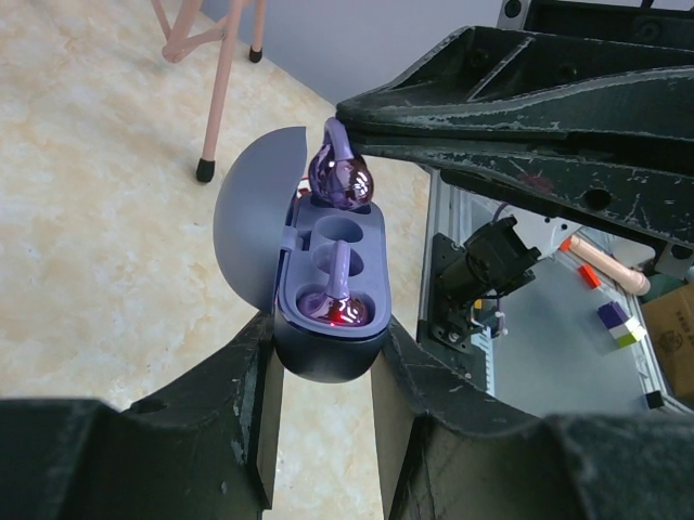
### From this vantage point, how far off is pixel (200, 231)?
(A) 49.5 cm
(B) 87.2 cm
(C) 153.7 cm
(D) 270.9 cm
A

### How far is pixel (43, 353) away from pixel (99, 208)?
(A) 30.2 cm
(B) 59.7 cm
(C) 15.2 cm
C

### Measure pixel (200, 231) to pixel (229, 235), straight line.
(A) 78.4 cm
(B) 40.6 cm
B

